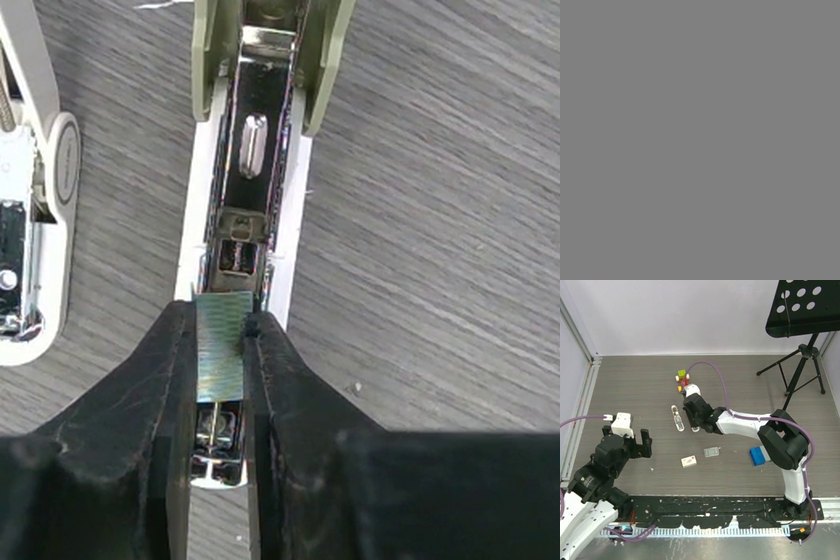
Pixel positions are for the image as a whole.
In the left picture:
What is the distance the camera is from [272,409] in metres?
0.091

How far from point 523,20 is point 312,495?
0.177 m

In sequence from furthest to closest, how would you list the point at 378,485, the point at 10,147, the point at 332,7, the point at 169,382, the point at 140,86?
the point at 140,86 → the point at 10,147 → the point at 332,7 → the point at 169,382 → the point at 378,485

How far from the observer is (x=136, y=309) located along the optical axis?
0.188 meters

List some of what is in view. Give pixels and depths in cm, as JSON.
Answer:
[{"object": "stubby white stapler", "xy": [5, 181], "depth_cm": 16.4}]

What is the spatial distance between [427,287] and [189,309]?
3.07 inches

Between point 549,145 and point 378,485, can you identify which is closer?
point 378,485

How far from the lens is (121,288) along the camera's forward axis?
18.8 centimetres

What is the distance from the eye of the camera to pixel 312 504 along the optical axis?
0.046 metres

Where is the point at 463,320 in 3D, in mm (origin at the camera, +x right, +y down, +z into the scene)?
(50, 11, 194)

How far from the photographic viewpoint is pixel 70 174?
17.3cm

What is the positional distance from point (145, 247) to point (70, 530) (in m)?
0.146

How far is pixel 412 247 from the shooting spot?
191mm

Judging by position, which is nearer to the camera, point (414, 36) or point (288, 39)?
point (288, 39)

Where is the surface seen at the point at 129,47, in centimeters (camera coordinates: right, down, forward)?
(-4.1, -6.3, 18.2)

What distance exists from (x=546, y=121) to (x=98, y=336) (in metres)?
0.135

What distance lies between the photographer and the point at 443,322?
0.194 m

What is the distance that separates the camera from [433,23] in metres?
0.187
